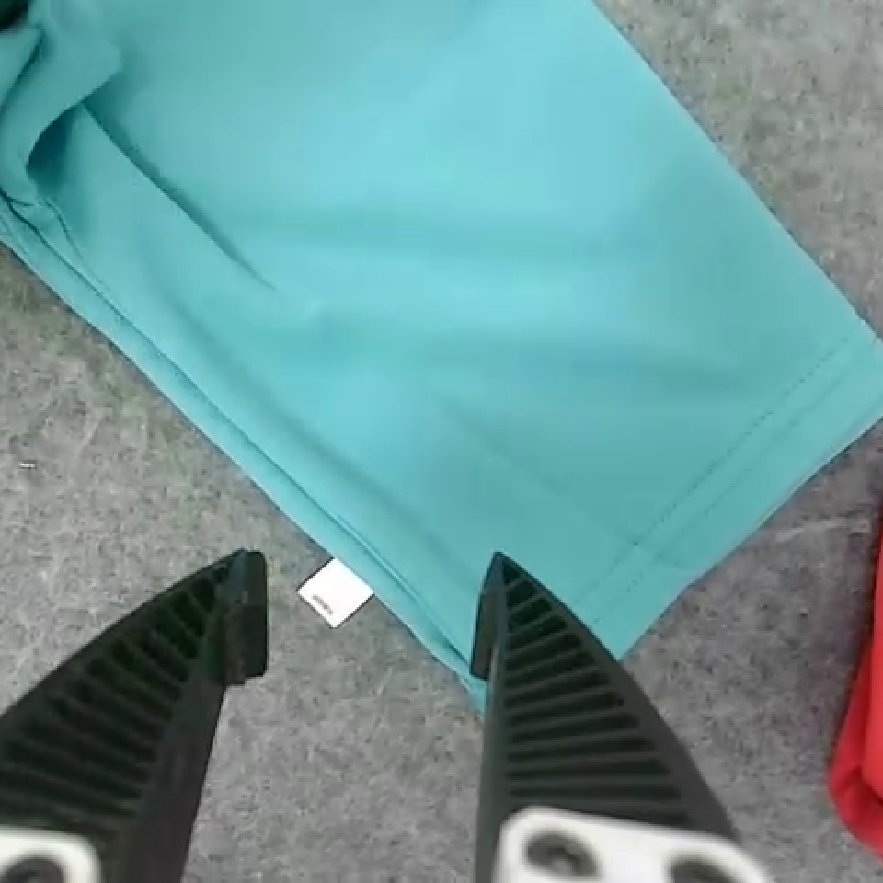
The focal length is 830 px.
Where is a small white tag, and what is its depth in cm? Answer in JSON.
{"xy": [335, 595], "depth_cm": 22.0}
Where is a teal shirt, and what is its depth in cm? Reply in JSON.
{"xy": [457, 276], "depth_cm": 21.1}
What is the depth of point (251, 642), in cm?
12.0
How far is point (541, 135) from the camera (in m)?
0.21
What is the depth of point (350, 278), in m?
0.21
